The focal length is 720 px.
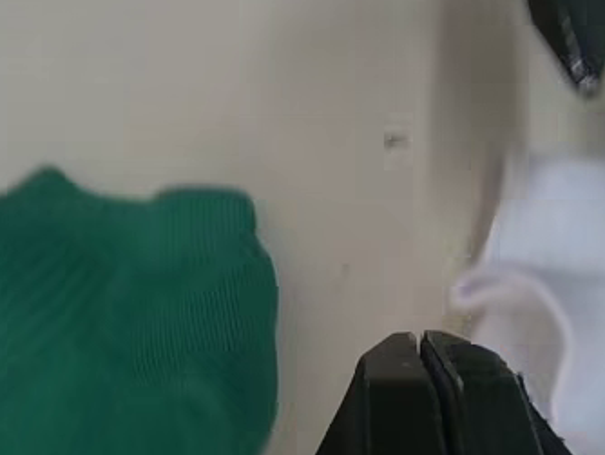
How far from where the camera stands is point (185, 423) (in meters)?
0.154

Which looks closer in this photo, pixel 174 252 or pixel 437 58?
pixel 174 252

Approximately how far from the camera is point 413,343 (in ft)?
0.301

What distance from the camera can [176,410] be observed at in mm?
156

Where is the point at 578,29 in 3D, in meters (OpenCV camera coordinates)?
(0.056, -0.040, 0.145)

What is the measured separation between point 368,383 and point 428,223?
0.120 meters

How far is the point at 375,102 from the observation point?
8.67 inches

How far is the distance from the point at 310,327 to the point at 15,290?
72 millimetres

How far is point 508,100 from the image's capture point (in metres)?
0.214

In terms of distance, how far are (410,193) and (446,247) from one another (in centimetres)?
2.1

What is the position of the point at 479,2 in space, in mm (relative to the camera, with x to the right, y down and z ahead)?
(59, -74, 240)

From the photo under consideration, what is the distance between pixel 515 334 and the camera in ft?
0.513

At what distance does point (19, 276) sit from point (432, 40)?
14.2 centimetres

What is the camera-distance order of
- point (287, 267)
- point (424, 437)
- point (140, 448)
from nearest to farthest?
point (424, 437) < point (140, 448) < point (287, 267)

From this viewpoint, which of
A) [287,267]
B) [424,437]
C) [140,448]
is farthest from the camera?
[287,267]

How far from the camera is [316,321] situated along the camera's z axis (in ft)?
0.581

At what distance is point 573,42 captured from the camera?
144mm

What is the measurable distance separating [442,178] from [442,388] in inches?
5.24

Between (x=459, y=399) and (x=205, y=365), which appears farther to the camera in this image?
(x=205, y=365)

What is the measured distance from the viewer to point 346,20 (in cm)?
24.3

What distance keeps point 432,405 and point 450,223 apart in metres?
0.123

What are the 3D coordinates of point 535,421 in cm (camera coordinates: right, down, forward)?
(2.3, 1.9, 6.8)

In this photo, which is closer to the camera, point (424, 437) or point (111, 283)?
point (424, 437)
